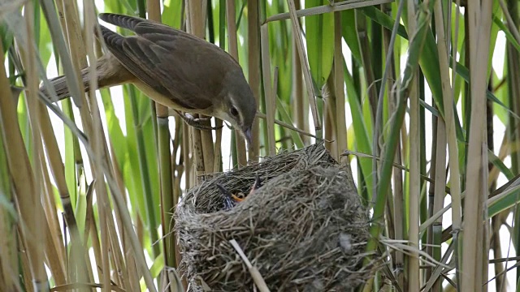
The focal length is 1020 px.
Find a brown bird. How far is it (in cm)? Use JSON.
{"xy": [171, 71], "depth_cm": 70.4}
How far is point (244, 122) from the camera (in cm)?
63.7
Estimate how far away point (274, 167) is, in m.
0.62
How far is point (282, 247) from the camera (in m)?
0.52
